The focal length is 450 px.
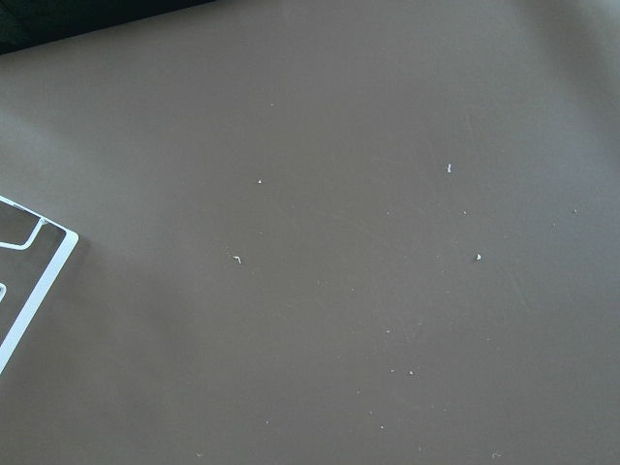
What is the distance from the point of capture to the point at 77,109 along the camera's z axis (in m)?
0.38

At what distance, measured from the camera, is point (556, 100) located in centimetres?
35.3

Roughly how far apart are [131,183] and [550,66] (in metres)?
0.35

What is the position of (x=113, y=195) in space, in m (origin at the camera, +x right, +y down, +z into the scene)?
(-0.156, -0.032, 0.357)

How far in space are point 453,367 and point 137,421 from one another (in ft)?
0.74

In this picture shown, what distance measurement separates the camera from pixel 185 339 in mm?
327

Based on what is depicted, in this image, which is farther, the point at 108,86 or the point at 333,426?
the point at 108,86

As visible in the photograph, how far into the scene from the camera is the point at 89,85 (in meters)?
0.38

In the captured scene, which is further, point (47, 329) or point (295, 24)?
point (295, 24)

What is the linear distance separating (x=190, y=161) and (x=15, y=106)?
165 millimetres

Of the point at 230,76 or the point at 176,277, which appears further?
the point at 230,76

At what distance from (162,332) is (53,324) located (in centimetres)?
8.4

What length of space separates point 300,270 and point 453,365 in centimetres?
12.6

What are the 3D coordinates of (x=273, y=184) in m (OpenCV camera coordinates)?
(-0.029, -0.039, 0.351)

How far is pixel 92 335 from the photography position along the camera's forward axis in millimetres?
332

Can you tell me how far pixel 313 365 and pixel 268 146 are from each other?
171mm

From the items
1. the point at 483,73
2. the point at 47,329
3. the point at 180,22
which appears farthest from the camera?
the point at 180,22

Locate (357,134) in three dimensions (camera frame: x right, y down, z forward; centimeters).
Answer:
(3.8, -8.0, 35.6)

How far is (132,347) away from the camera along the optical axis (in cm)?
32.9

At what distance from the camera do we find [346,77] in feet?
1.21

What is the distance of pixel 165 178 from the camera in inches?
14.10

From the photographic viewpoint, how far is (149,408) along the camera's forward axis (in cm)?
31.8

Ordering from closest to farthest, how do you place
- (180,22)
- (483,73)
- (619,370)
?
(619,370), (483,73), (180,22)
